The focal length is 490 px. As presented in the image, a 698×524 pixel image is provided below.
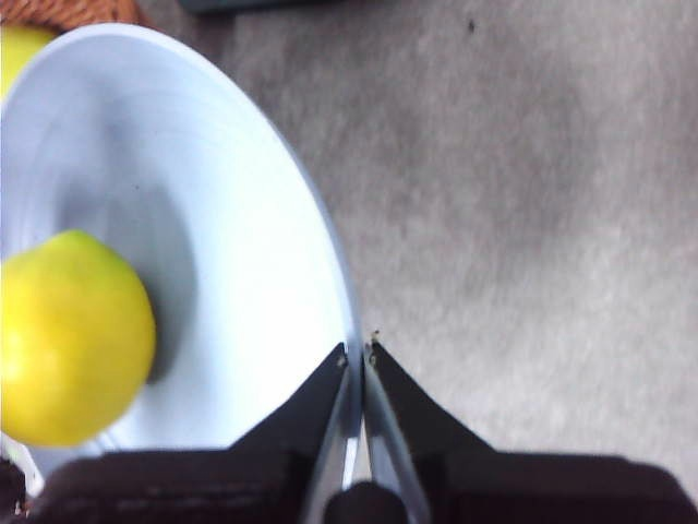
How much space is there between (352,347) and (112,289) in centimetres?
11.2

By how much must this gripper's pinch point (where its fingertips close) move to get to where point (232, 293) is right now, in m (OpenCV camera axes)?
(-0.047, -0.018, 0.057)

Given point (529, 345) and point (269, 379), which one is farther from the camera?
point (529, 345)

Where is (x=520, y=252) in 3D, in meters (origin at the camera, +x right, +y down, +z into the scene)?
(0.070, -0.003, 0.212)

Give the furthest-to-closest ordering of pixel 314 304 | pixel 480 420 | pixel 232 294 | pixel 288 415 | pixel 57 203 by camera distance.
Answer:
1. pixel 480 420
2. pixel 57 203
3. pixel 232 294
4. pixel 314 304
5. pixel 288 415

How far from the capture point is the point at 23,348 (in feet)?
0.522

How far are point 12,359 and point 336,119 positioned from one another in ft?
0.579

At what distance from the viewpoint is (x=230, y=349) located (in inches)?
7.21

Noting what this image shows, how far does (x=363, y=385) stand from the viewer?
11.8cm

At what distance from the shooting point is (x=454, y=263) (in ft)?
0.753

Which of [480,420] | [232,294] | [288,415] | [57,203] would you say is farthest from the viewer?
[480,420]

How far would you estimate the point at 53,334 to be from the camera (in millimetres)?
162

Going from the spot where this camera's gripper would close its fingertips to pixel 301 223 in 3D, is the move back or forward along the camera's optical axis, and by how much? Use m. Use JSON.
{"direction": "forward", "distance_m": 0.031}

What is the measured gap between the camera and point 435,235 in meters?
0.233

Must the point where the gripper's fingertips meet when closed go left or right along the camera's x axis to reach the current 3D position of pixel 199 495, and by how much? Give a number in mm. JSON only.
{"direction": "left", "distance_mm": 18}

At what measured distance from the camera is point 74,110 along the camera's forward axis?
17.9 centimetres

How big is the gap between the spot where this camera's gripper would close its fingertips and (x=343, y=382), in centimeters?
1.9

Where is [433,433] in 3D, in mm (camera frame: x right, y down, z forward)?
(13, 30, 84)

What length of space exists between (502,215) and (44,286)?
0.179 meters

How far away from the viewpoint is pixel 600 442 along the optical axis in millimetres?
201

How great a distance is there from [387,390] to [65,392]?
0.122 metres

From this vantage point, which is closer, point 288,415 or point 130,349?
point 288,415

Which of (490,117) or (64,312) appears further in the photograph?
(490,117)

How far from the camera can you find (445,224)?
0.755 feet

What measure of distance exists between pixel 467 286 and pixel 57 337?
163 millimetres

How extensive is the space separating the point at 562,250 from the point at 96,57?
185mm

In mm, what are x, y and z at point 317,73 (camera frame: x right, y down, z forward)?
(-21, -99, 262)
